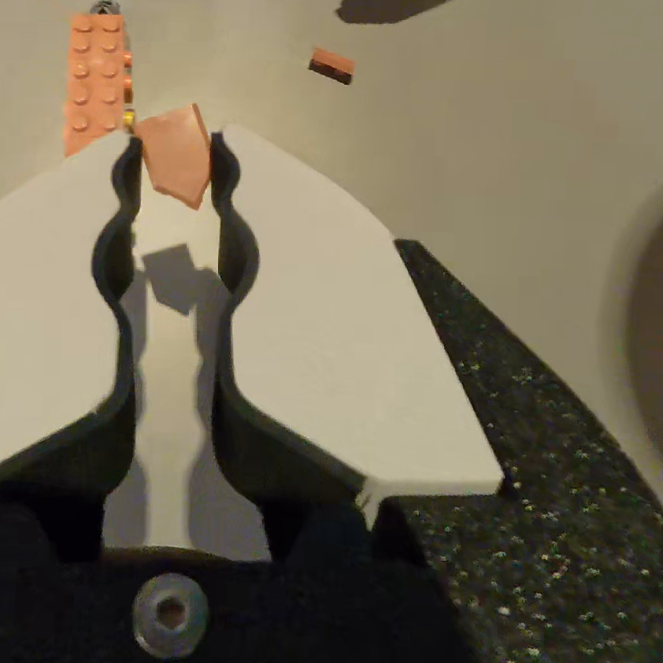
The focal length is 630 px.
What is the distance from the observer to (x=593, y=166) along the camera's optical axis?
0.799ft

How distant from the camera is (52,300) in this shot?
79mm

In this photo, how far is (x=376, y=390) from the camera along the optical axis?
0.079 metres

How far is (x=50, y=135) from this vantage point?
0.195 meters

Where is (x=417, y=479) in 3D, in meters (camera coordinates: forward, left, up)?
(0.073, -0.007, -0.013)

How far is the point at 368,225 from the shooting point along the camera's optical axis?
10.1 cm

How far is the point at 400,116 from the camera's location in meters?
0.228

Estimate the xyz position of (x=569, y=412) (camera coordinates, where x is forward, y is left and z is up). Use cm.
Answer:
(8.2, -2.4, -0.7)

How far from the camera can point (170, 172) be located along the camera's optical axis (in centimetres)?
13.4

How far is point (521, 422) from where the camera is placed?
0.080 metres

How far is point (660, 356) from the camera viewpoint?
0.795ft
